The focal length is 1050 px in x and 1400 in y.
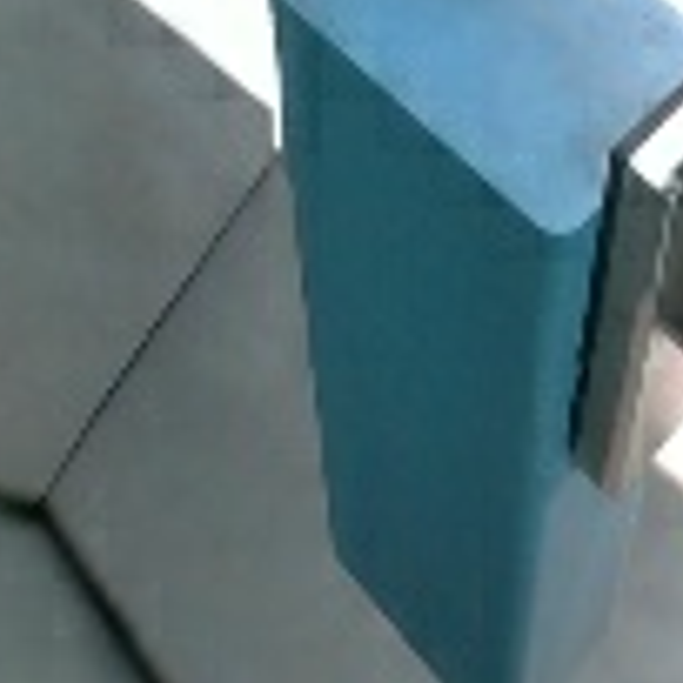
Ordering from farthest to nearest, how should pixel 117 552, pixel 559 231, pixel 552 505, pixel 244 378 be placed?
pixel 244 378 → pixel 117 552 → pixel 552 505 → pixel 559 231

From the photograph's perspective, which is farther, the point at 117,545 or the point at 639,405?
the point at 117,545

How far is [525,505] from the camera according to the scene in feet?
0.450

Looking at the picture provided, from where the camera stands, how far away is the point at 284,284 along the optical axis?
1.697 ft

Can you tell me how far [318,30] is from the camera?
0.418 feet

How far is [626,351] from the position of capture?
115 millimetres

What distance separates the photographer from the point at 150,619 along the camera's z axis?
0.392m

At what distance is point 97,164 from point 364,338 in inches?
14.45

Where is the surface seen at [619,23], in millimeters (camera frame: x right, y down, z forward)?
(33, -28, 124)

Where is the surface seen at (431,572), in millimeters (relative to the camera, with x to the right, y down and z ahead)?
(15, 28, 167)

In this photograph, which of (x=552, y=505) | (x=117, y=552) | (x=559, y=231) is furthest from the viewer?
(x=117, y=552)

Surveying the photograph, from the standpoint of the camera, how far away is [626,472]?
0.127 metres

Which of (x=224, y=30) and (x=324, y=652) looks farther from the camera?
(x=224, y=30)

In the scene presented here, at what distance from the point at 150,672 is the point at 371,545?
0.224 metres

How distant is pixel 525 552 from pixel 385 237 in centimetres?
3.8

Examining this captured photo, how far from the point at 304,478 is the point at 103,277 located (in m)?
0.123

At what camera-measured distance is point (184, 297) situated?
517 mm

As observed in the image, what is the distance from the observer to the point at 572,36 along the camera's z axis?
124 millimetres

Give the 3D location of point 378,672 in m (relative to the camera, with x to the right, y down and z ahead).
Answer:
(0.013, 0.088, 0.366)

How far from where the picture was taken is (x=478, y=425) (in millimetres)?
137

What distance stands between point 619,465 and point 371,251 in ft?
0.126

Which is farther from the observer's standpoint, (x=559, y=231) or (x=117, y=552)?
(x=117, y=552)

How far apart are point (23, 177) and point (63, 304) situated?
4.3 cm
